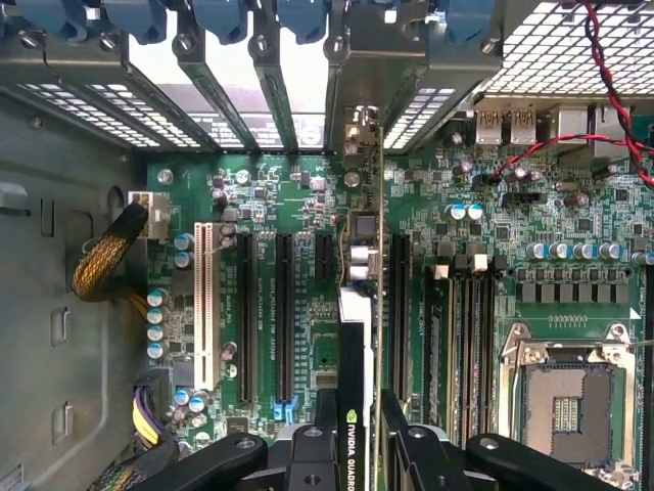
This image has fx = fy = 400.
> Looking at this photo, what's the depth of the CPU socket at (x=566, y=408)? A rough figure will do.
221 mm
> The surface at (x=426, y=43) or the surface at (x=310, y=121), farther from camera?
The surface at (x=310, y=121)
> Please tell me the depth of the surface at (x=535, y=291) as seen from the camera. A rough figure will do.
218 mm
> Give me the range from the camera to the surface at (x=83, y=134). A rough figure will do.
169 mm
